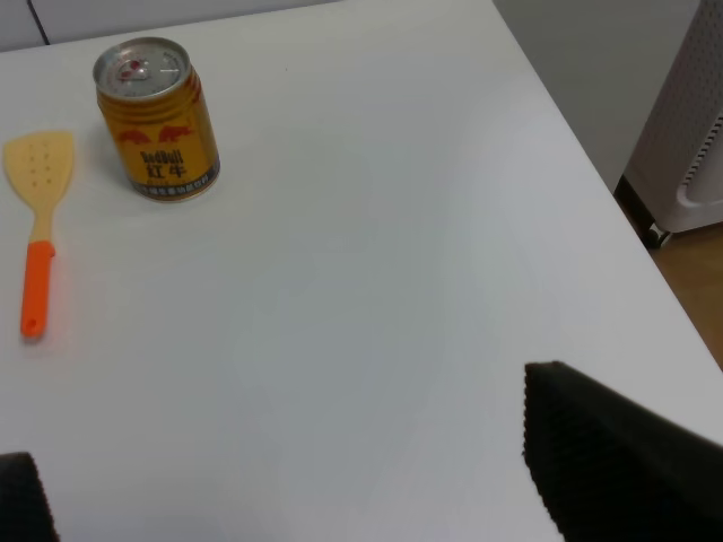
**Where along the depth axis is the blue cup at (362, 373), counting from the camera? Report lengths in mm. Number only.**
Not in view.

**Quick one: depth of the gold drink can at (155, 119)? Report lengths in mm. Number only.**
403

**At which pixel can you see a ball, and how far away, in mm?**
Can't see any ball.

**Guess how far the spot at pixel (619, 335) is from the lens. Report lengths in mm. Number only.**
386

